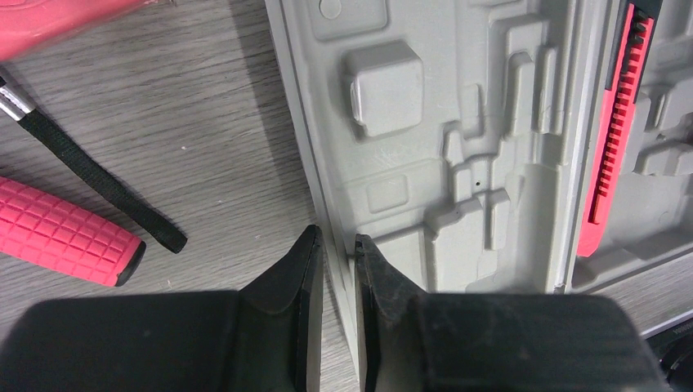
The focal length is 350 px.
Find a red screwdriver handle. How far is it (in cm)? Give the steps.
Location: (54, 234)
Endpoints: (52, 268), (75, 206)
Apparent size = √((75 − 52)² + (268 − 206)²) = 66 px
Actual size ≈ 2.2 cm
Depth = focal length × actual size / apparent size = 350 × 2.2 / 66 = 11.7 cm
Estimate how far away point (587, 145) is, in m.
0.157
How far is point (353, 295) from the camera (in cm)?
16.5
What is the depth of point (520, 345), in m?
0.031
